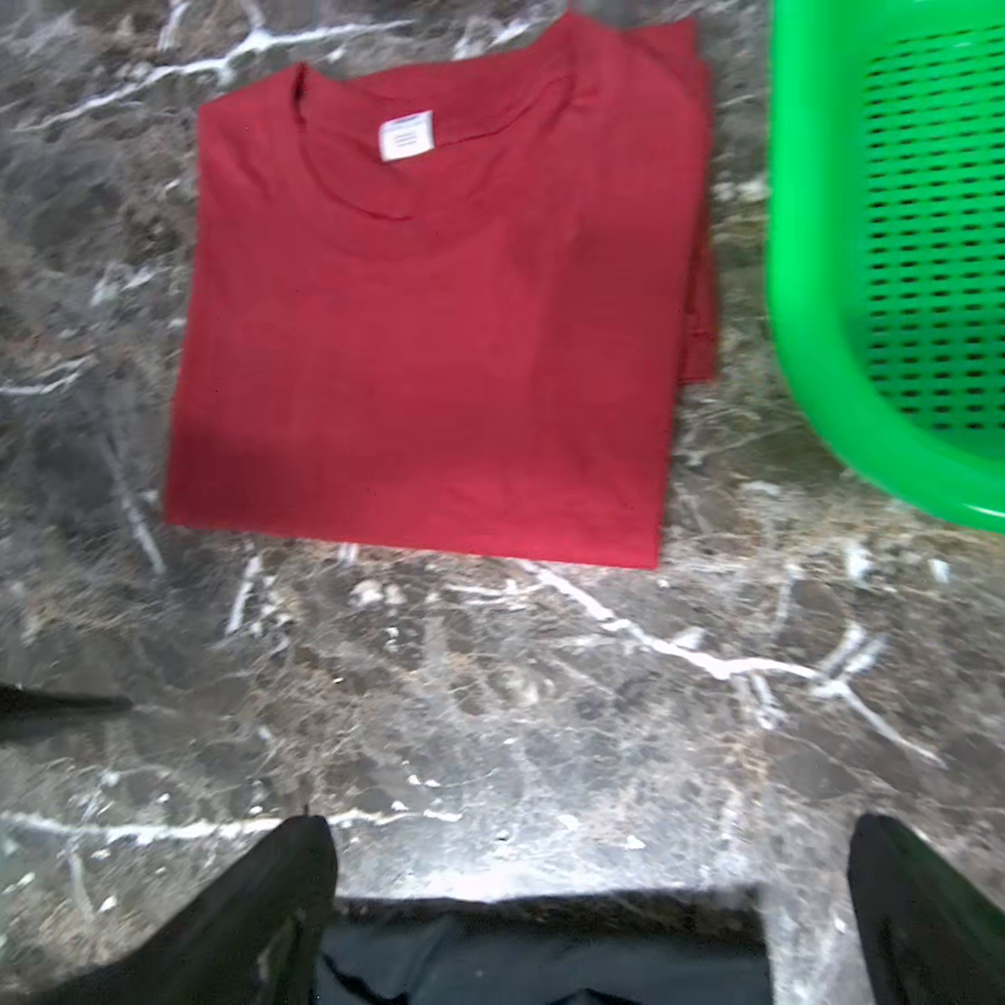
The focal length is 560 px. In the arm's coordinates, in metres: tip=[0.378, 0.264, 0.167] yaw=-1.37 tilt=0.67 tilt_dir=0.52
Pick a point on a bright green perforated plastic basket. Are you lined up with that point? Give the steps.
Bright green perforated plastic basket: pixel (919, 471)
Spot straight below the gripper: (672, 699)
Gap right in the picture: about 0.073 m
Gap up in the picture: about 0.068 m
Picture right, in the arm's axes = (cos(yaw), sin(yaw)) = (cos(-1.37), sin(-1.37)) = (0.199, -0.980)
Picture up, in the arm's axes = (-sin(yaw), cos(yaw)) = (0.980, 0.199)
Move = gap right * picture right + gap up * picture up = 0.073 * (0.199, -0.980) + 0.068 * (0.980, 0.199) = (0.081, -0.058) m
Goal = tip + move = (0.378, 0.264) + (0.081, -0.058) = (0.459, 0.206) m
Length of the move = sqrt(0.081^2 + (-0.058)^2) = 0.100 m
Lined up (within 0.02 m)? 0.100 >= 0.02, so no
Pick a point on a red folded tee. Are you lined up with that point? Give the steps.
Red folded tee: pixel (429, 349)
Spot straight below the gripper: (672, 699)
Gap right in the picture: about -0.116 m
Gap up in the picture: about 0.154 m
Picture right, in the arm's axes = (cos(yaw), sin(yaw)) = (cos(-1.37), sin(-1.37)) = (0.199, -0.980)
Picture up, in the arm's axes = (-sin(yaw), cos(yaw)) = (0.980, 0.199)
Move = gap right * picture right + gap up * picture up = -0.116 * (0.199, -0.980) + 0.154 * (0.980, 0.199) = (0.128, 0.144) m
Goal = tip + move = (0.378, 0.264) + (0.128, 0.144) = (0.506, 0.408) m
Length of the move = sqrt(0.128^2 + 0.144^2) = 0.193 m
Lined up (within 0.02 m)? 0.193 >= 0.02, so no
